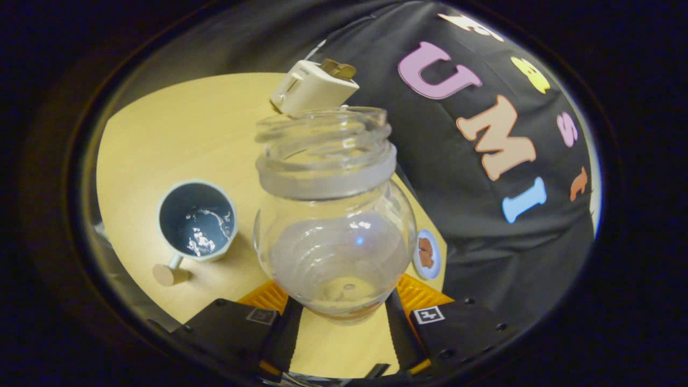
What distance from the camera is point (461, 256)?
804 mm

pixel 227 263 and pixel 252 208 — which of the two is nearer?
pixel 227 263

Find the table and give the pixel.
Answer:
(177, 134)

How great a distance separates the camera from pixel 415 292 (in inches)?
3.77

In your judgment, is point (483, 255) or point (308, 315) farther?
point (483, 255)

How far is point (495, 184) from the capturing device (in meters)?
0.582

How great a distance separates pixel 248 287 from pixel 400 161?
2.510 feet

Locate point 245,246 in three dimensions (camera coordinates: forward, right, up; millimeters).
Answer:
(217, -149, -78)

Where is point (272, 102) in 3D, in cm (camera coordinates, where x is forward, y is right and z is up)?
(39.0, -21.3, 31.5)

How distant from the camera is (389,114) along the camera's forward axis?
0.667 m

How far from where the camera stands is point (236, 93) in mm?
315

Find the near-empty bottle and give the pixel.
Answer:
(333, 215)

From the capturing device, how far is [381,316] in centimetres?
30.5

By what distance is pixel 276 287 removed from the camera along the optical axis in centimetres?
10.0

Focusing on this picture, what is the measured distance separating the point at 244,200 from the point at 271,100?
31.6cm

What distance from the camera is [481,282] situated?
26.35 inches

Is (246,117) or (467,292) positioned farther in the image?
(467,292)

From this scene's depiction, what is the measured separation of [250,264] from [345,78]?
1.749 feet

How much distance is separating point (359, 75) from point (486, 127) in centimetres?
61.4
